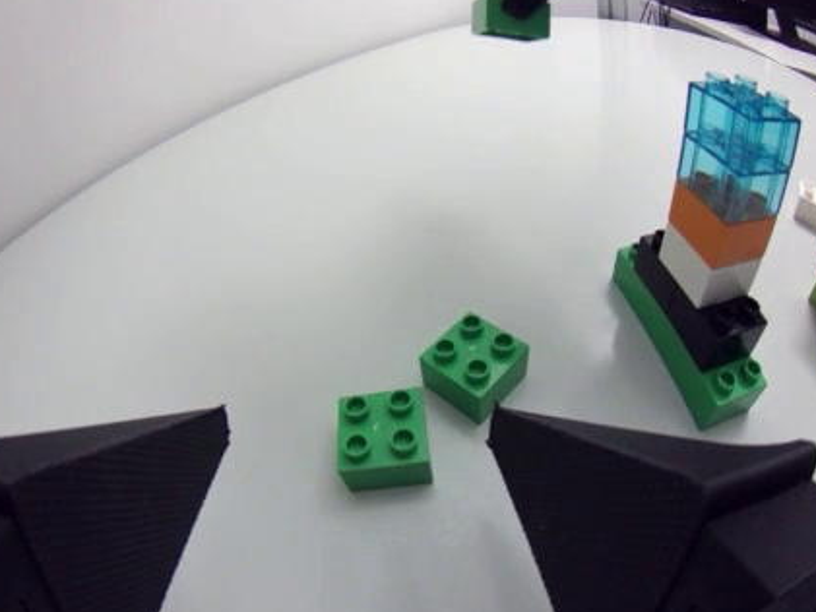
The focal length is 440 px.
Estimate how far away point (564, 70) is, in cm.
44.5
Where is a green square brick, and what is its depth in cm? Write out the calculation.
Position in the image: (382, 425)
Edges: (376, 393), (386, 486)
Size in the image = sqrt((386 - 376)^2 + (486 - 393)^2) = 94 px
Real size ≈ 3.5 cm
Depth = focal length * real size / size in the image = 440 * 3.5 / 94 = 16.4 cm
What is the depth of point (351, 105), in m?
0.460
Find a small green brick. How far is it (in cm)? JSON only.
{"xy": [495, 24], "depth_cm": 16.1}
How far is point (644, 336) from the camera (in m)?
0.170
